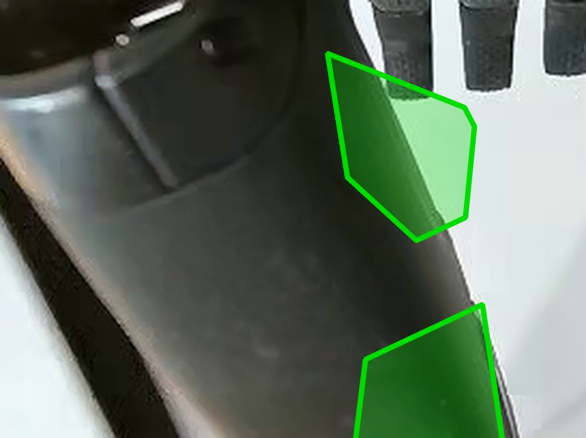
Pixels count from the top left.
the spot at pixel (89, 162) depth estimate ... 2 inches
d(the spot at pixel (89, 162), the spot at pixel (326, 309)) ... 1 inch
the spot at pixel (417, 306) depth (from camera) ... 3 inches
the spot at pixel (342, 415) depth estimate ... 3 inches
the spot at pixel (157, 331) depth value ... 3 inches
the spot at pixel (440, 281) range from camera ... 3 inches
